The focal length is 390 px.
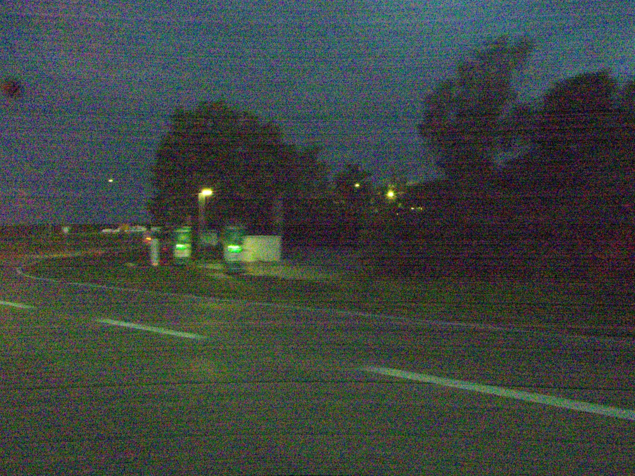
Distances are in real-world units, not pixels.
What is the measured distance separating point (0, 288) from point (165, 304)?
758cm

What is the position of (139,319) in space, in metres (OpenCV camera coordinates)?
(-3.59, 1.59, 7.74)

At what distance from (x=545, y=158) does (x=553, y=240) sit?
13696 millimetres

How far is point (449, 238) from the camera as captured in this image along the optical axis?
41.5ft

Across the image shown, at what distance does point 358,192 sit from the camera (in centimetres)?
4746

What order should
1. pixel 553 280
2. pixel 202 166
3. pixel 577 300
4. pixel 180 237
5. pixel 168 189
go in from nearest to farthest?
pixel 577 300
pixel 553 280
pixel 180 237
pixel 202 166
pixel 168 189

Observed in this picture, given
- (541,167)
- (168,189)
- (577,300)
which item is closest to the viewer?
(577,300)

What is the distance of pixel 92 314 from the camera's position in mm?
8183

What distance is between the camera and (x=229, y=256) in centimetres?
1653

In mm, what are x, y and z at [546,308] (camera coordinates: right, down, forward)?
(5258, 1550, 9081)

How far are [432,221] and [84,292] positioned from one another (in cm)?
1146

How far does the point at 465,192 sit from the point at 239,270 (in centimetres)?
949

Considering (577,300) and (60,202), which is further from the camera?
(60,202)

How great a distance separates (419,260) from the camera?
12.7 meters

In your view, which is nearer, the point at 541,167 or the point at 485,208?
the point at 485,208

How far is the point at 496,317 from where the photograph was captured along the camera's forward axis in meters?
8.35

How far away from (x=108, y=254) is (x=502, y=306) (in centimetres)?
3270

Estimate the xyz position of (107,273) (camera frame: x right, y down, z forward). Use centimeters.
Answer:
(-939, 150, 1712)

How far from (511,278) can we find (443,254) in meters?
2.11

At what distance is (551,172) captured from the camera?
25.7m

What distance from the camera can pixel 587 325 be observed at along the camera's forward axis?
766cm

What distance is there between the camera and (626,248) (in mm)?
10457
